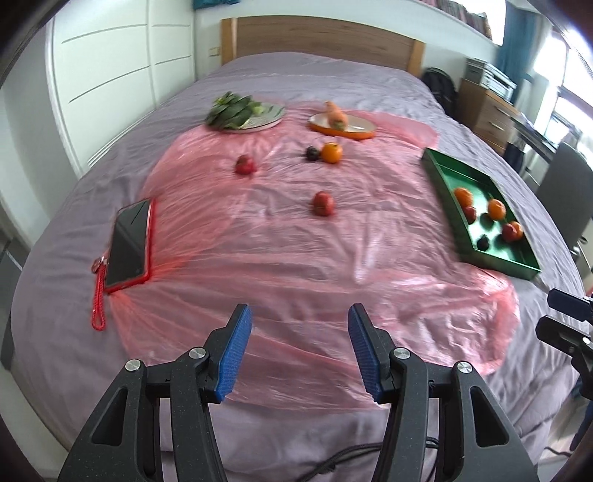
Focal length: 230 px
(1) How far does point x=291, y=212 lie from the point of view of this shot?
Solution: 293 mm
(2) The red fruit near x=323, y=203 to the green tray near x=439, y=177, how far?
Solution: 249 mm
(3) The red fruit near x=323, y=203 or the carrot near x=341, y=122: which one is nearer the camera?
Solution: the red fruit
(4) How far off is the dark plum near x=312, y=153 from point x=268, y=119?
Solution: 252 mm
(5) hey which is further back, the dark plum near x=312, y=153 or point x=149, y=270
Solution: the dark plum near x=312, y=153
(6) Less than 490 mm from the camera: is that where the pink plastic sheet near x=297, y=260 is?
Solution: yes
